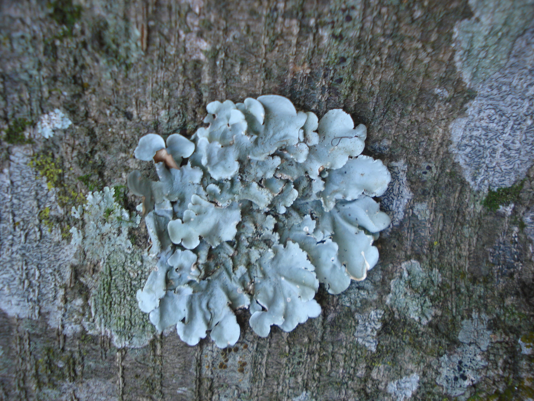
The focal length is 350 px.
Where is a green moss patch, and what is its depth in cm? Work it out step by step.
Pixel: (502, 196)
Edge pixels: (484, 205), (524, 183)
Span in the image = sqrt((524 - 484)^2 + (205 - 183)^2) = 46 px
Actual span: about 1.2 cm
Distance from the camera = focal length * actual span / span in the image = 350 * 1.2 / 46 = 9.1 cm
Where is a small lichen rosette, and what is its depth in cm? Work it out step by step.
Pixel: (256, 217)
Edge pixels: (141, 305), (365, 136)
Span in the image = sqrt((365 - 141)^2 + (305 - 136)^2) = 281 px
Actual span: about 7.2 cm
Distance from the camera = focal length * actual span / span in the image = 350 * 7.2 / 281 = 9.0 cm
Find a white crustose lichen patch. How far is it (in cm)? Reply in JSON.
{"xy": [52, 123], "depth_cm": 8.0}
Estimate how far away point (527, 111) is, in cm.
8.6
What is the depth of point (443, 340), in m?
0.098
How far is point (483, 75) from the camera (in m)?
0.083
